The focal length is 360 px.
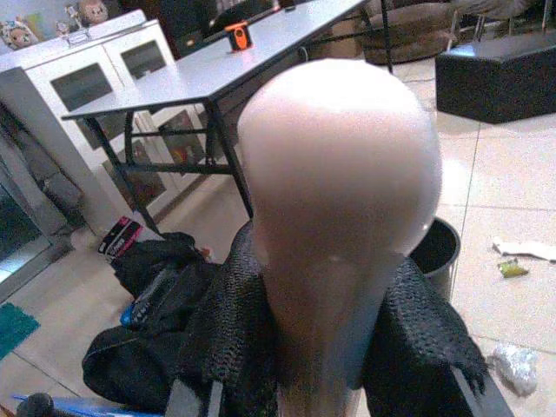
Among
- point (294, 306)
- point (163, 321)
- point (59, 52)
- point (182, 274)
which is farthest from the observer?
point (59, 52)

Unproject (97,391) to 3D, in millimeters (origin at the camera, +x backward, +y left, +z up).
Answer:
(-699, 363, -362)

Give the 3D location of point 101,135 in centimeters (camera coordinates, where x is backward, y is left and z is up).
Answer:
(-117.5, 59.9, 24.3)

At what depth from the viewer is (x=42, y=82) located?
1.28 m

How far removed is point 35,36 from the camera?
58.43 inches

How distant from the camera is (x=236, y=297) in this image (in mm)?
64

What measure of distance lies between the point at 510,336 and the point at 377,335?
99.4cm

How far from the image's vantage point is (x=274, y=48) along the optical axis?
3.545 ft

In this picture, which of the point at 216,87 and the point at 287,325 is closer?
the point at 287,325

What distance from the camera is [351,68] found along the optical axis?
0.205 feet

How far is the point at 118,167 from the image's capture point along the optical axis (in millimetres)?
1227

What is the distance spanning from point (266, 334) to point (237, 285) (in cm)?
1.0

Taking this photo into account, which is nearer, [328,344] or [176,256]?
[328,344]

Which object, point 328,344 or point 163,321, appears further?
point 163,321

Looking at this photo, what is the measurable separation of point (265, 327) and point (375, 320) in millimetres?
20

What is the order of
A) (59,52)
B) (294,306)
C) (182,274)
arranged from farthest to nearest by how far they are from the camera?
(59,52)
(182,274)
(294,306)

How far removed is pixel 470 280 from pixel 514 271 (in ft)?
0.39

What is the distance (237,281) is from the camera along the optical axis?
6.6 centimetres

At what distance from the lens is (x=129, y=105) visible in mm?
935

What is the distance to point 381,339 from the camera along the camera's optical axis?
0.224 ft

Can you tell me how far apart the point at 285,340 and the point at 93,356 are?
80.5cm

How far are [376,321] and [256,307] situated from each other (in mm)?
24

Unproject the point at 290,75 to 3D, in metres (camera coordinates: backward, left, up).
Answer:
(-0.063, -0.002, 0.024)
